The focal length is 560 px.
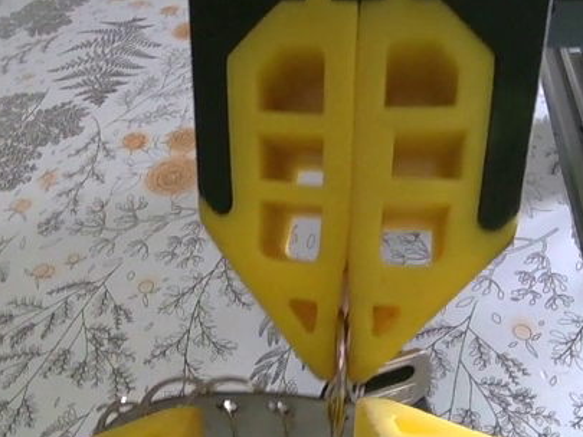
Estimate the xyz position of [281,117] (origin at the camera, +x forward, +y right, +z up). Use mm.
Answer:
(86, -2, 16)

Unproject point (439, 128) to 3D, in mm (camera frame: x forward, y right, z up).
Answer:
(83, 22, 13)

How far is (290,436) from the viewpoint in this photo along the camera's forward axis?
10.3 centimetres

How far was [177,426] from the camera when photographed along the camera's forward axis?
8.1 cm

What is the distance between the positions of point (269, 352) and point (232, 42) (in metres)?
0.219

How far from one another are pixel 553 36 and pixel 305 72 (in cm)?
7.0

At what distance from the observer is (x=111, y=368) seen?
0.281 meters

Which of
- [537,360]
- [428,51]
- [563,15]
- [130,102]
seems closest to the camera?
[428,51]

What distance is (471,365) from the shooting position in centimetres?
27.2

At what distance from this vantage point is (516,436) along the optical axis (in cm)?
24.7

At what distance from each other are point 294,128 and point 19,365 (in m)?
0.260

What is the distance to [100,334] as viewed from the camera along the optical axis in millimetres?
296

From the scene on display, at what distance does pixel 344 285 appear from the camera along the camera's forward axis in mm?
92

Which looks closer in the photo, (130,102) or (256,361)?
(256,361)

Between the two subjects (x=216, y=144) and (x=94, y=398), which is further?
(x=94, y=398)

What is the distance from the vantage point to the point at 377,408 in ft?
0.283

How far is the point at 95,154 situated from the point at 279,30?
35.6 cm

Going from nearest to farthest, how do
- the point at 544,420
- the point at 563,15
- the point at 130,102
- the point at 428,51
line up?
the point at 428,51 → the point at 563,15 → the point at 544,420 → the point at 130,102

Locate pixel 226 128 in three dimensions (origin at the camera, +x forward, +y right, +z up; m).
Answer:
(0.088, -0.010, 0.014)

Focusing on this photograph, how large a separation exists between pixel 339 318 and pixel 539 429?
200mm

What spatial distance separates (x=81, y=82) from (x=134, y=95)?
6.0cm

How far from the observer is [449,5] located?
79mm

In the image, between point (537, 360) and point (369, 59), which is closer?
point (369, 59)
